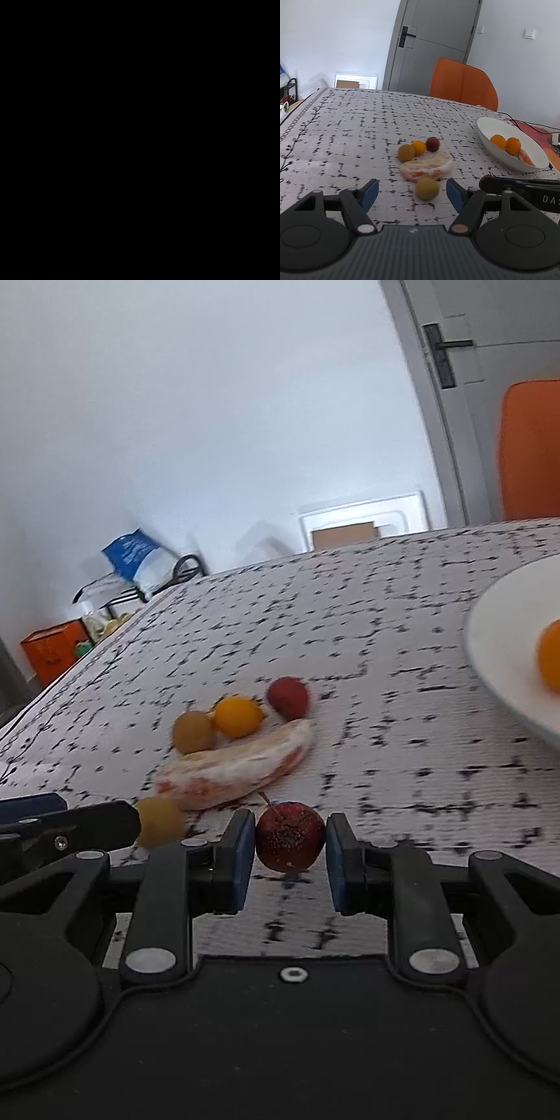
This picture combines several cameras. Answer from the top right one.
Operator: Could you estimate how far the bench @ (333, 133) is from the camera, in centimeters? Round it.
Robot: Roughly 24 centimeters from the viewpoint.
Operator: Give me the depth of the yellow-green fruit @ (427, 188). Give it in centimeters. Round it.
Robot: It's roughly 17 centimeters from the lens.
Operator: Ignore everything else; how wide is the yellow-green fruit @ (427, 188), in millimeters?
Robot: That'd be about 28 millimeters.
